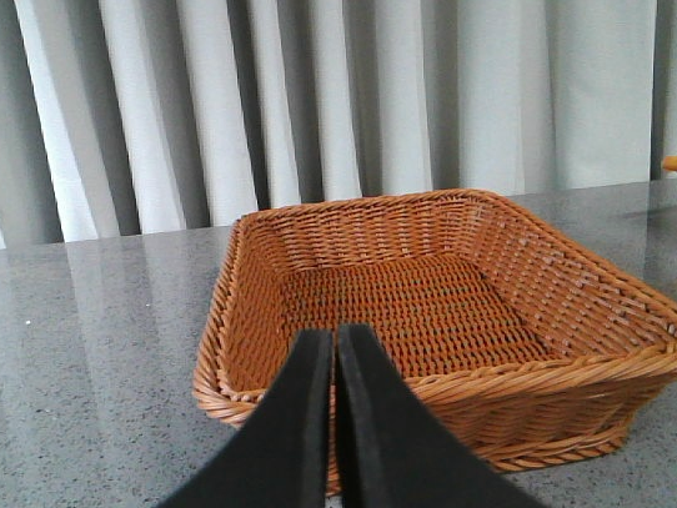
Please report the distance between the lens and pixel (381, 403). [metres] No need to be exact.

approximately 0.09 m

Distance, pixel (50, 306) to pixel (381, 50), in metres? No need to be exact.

approximately 0.43 m

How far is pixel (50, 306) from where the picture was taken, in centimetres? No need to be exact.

approximately 54 cm

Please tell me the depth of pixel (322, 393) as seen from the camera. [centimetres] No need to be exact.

approximately 9 cm

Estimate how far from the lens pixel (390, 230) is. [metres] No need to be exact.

approximately 0.54 m

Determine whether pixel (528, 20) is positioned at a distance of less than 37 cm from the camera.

no

